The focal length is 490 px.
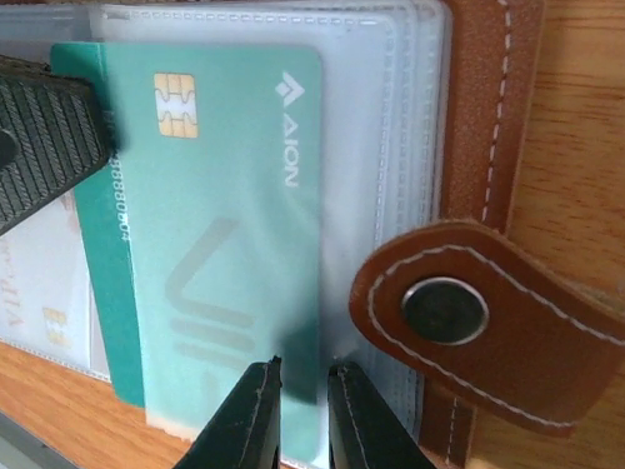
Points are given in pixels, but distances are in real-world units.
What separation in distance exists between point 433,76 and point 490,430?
0.062 metres

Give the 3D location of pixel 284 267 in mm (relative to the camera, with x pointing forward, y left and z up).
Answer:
(87, 5, -6)

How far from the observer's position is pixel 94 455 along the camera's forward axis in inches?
6.92

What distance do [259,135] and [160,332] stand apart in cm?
5.2

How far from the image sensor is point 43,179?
86 mm

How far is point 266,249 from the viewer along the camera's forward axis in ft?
0.285

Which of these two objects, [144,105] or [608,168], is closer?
[608,168]

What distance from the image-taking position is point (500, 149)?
6.8 centimetres

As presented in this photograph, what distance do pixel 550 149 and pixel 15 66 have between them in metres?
0.091

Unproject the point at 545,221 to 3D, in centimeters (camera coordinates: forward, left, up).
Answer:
(7.1, -3.4, 0.2)

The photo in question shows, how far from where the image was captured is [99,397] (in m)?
0.158

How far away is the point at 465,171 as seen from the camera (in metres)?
0.071

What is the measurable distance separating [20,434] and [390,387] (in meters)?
0.219

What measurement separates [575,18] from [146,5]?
0.065 meters

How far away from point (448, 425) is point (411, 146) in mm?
53

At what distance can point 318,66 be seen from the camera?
0.232 ft

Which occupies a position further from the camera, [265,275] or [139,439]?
[139,439]

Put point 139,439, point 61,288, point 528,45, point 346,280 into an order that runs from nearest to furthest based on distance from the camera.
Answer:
point 528,45 → point 346,280 → point 61,288 → point 139,439

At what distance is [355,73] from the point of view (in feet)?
0.227

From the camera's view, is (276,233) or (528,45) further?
(276,233)

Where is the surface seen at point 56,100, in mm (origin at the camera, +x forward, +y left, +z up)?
(81, 43, 23)

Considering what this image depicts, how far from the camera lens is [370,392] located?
0.077 metres

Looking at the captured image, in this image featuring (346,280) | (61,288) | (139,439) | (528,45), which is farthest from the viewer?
(139,439)
